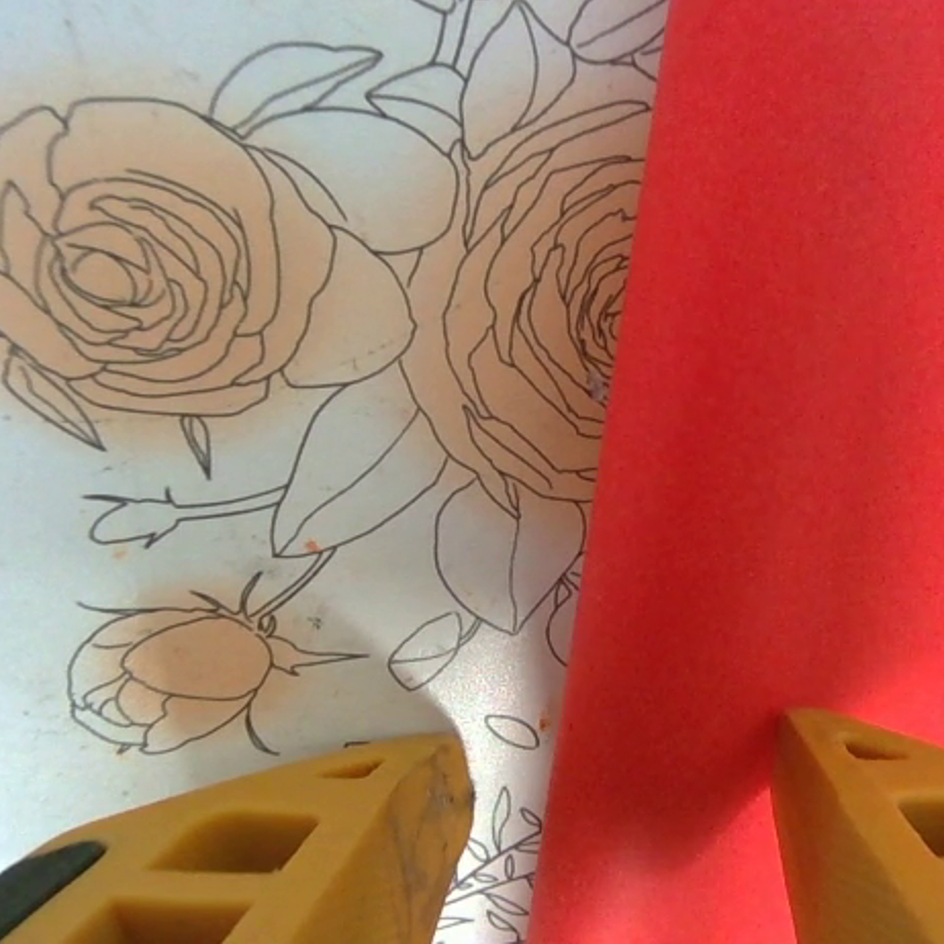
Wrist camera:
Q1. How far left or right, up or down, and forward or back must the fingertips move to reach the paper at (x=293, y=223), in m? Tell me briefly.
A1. Head 0.027 meters left, 0.060 meters up and 0.001 meters back.

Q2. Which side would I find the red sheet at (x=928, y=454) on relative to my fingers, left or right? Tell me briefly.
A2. Going by the photo, right.

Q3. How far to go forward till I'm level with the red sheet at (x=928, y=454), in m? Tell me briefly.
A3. Roughly 0.010 meters ahead of the tips.

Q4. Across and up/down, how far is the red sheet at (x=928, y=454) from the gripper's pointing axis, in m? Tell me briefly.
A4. It's 0.035 meters right and 0.034 meters up.

